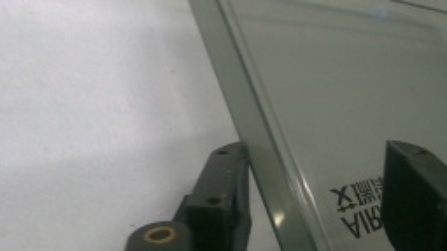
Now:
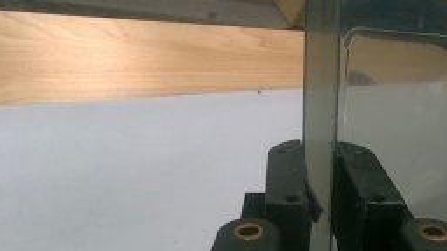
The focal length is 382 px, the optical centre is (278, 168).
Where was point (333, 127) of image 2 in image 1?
moved
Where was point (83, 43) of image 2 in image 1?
out of view
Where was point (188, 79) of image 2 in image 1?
out of view
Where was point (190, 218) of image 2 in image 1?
[195, 52]
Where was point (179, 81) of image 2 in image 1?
out of view
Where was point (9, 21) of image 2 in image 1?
out of view
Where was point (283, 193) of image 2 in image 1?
on the gripper
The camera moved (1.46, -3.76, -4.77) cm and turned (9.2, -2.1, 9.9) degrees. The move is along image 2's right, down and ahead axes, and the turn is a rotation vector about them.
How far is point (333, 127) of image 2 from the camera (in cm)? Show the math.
In image 1: it moved, so can't triangulate
Depth by eye ≈ 9.5 cm
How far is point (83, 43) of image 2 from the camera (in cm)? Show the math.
In image 1: out of view, so can't triangulate
Depth by eye ≈ 25.4 cm
